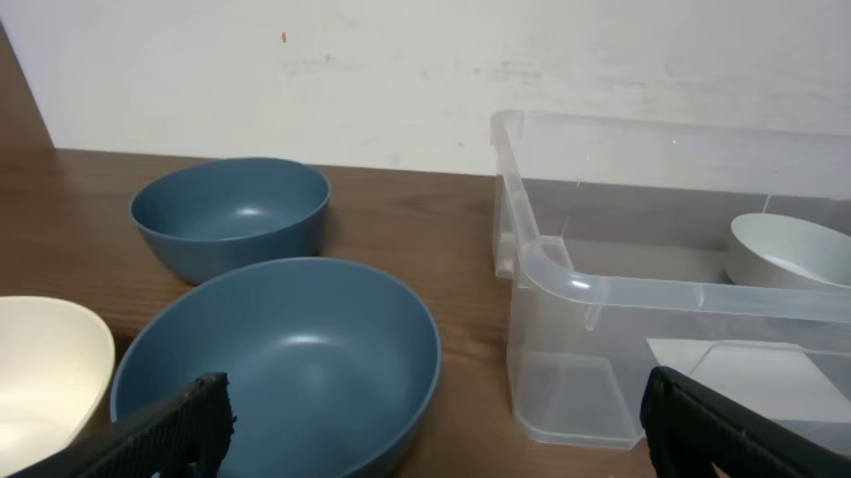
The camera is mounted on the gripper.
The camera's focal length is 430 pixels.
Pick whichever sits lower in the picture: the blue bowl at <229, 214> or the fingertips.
the fingertips

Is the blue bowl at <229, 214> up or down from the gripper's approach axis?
down

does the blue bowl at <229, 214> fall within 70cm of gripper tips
yes

